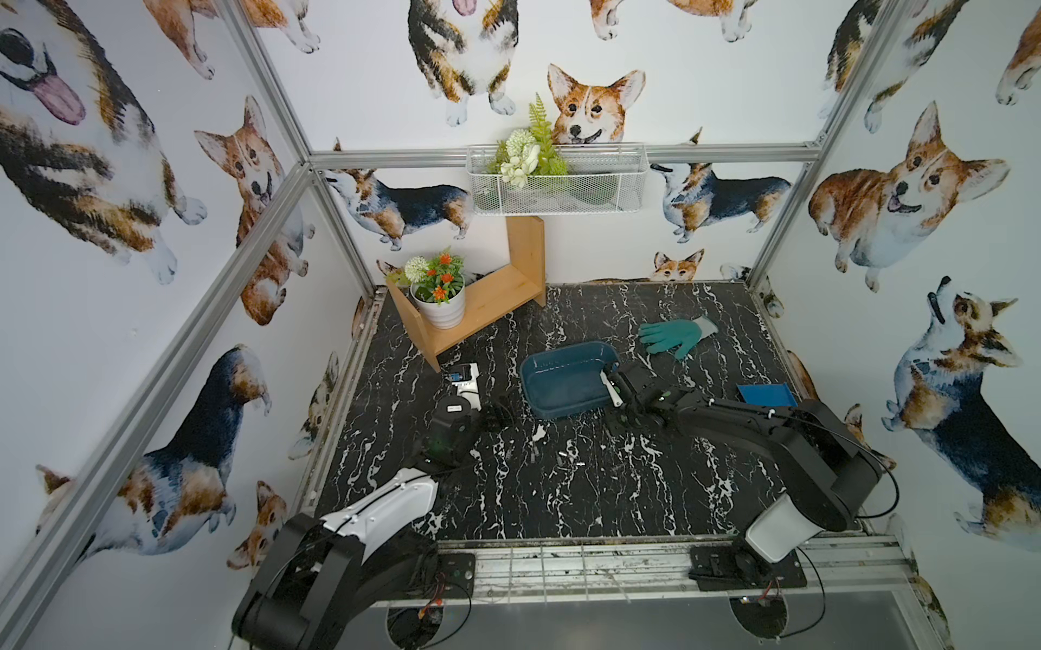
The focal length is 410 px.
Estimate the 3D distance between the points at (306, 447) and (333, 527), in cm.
59.3
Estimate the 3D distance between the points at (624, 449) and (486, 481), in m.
0.314
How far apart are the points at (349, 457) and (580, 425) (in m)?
0.526
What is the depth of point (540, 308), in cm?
118.9
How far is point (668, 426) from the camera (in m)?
0.673
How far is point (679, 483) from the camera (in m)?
0.863
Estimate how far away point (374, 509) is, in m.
0.511
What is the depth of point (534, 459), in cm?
89.2
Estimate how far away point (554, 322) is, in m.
1.154
